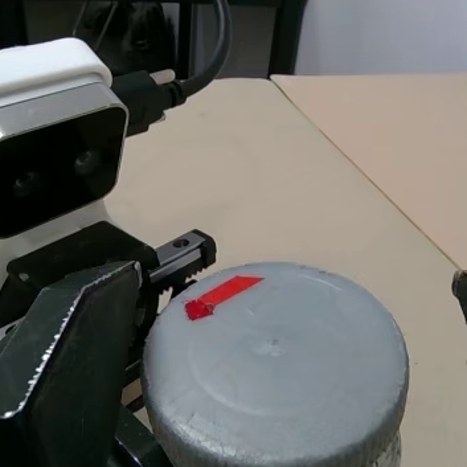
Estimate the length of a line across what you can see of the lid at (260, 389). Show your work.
Actual span: about 4.4 cm
Edge pixels: (142, 378), (405, 404)
Apparent span = sqrt((405 - 142)^2 + (404 - 378)^2) = 264 px
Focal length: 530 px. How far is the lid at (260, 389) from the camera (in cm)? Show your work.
Depth = focal length * actual span / apparent span = 530 * 4.4 / 264 = 8.8 cm
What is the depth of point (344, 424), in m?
0.080
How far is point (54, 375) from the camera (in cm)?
6.3
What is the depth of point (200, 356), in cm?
9.1
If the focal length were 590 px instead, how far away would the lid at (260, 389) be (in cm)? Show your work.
Depth = focal length * actual span / apparent span = 590 * 4.4 / 264 = 9.8 cm
